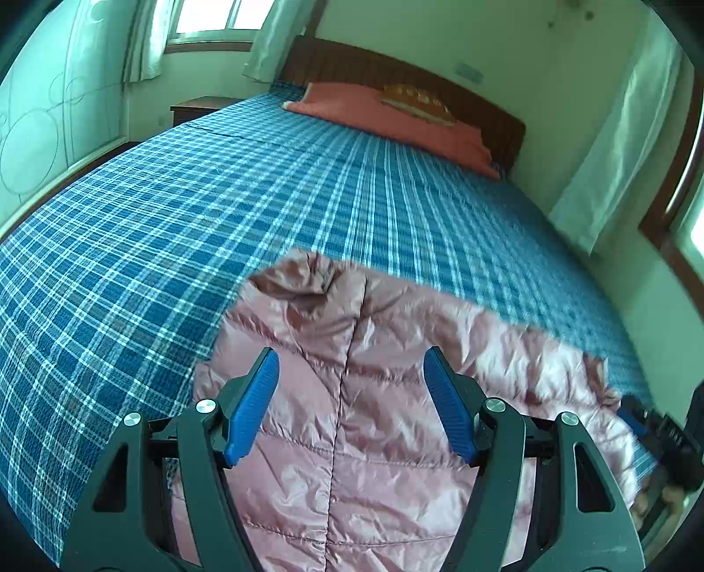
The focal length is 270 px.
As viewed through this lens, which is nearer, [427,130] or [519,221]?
[519,221]

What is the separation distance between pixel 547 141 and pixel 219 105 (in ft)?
6.059

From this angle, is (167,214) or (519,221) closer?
(167,214)

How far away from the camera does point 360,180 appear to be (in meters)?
0.566

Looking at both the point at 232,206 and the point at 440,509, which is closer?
the point at 440,509

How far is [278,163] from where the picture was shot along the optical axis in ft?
1.692

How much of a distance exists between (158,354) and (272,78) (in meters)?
1.529

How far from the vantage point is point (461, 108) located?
1233mm

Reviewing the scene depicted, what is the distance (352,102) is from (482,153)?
660 millimetres

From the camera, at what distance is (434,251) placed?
17.21 inches

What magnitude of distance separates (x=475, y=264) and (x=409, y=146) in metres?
0.759

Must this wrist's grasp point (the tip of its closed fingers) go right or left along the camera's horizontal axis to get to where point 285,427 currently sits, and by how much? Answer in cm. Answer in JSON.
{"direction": "left", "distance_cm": 4.6}

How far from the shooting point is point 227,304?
0.246 metres

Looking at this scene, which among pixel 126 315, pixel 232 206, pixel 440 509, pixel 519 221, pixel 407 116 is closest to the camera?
pixel 440 509

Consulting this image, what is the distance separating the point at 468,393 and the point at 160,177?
529 millimetres

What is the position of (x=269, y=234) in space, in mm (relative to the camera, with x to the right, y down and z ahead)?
(-109, -68, 343)

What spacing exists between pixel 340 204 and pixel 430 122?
887 mm

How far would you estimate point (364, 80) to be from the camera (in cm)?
118.3

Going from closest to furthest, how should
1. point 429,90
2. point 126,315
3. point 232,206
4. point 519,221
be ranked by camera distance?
1. point 126,315
2. point 232,206
3. point 519,221
4. point 429,90

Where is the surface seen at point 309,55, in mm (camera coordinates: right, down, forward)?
(-244, -1292, 1104)

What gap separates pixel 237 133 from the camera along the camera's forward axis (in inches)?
23.75

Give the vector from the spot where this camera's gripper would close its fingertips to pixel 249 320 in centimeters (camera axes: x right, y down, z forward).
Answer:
(-8.3, -0.7, 7.9)

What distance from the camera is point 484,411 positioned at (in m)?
0.067

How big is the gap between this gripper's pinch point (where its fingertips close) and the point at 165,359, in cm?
16.9

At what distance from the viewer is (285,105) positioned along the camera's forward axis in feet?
3.063

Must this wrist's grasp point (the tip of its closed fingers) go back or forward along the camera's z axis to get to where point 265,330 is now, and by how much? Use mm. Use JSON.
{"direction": "forward", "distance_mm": 78}

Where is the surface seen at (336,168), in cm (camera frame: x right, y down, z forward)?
(-3.6, -26.8, 57.8)
